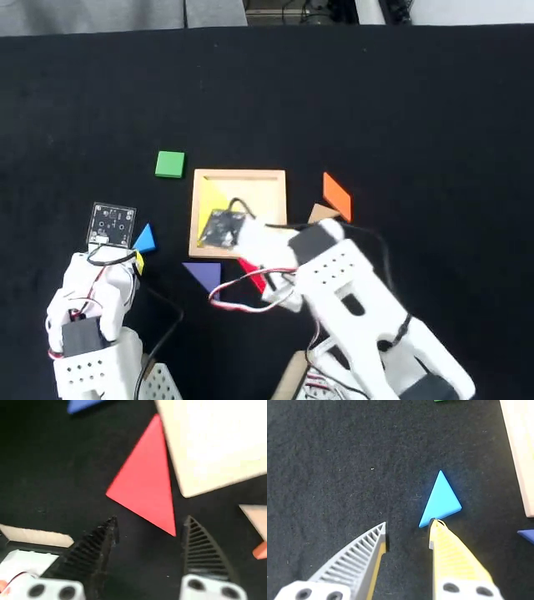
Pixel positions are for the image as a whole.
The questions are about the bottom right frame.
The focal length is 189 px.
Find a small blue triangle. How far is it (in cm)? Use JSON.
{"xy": [441, 501], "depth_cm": 14.0}
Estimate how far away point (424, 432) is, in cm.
16.4
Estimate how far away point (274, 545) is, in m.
0.176
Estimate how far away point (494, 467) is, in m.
0.144
